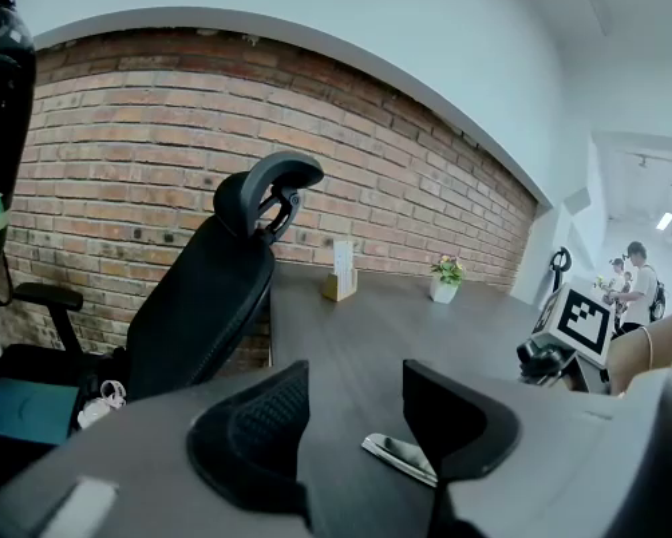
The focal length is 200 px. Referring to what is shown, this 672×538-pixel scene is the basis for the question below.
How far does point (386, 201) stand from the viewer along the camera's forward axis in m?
0.687

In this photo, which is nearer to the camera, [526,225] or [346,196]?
[346,196]

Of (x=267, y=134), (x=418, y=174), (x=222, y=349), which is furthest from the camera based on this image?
(x=418, y=174)

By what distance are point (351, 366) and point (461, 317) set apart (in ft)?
1.259

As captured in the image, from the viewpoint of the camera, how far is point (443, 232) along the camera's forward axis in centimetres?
81.5

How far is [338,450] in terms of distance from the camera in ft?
0.487

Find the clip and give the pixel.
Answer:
[398, 453]

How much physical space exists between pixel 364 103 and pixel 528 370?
2.554 ft

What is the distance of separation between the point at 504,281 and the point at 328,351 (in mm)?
1464

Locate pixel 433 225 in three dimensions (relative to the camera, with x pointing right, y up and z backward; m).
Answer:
(0.410, 0.186, -0.786)

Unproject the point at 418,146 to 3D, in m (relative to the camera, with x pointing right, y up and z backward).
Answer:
(0.301, 0.464, -0.648)

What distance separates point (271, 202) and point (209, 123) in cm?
37.0

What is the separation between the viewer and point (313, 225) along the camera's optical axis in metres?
0.640

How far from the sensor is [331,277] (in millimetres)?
448

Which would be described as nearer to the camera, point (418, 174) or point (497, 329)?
point (497, 329)

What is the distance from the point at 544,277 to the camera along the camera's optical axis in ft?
3.290

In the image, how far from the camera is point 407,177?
0.679 metres

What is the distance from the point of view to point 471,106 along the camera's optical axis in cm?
50.8
